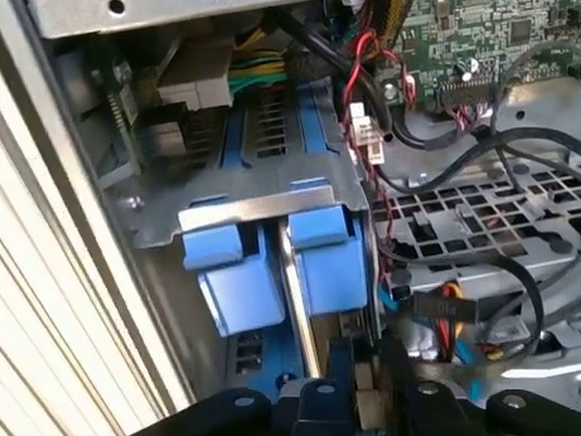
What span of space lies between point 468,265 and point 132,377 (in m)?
0.295

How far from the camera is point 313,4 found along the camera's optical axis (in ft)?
0.769

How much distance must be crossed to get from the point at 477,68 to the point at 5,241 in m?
0.314

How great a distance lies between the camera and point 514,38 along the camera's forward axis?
0.833ft

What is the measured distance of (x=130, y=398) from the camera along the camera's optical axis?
42.6cm

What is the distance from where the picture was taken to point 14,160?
1.020ft

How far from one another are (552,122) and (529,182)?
3.9 centimetres

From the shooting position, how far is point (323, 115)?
0.685 feet

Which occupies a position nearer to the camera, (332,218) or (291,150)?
(332,218)

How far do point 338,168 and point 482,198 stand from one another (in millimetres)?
160

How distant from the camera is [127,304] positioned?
14.1 cm

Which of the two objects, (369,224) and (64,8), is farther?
(369,224)

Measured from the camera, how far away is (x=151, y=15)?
0.106 metres

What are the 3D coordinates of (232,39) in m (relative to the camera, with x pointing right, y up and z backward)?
(-0.026, 0.082, -0.229)

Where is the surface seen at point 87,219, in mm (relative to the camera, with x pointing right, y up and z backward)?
(-50, 0, -127)

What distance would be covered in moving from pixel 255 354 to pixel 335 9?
171 millimetres

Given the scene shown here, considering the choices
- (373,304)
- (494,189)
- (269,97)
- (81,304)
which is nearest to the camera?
(373,304)

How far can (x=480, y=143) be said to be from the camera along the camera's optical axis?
0.263 m

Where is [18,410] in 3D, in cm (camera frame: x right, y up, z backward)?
(-22.3, -15.8, -42.6)

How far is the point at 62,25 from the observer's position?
10.6 cm

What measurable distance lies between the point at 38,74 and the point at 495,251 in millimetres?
217

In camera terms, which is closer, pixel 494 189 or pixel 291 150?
pixel 291 150

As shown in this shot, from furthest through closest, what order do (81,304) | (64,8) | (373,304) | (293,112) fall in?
(81,304) → (293,112) → (373,304) → (64,8)
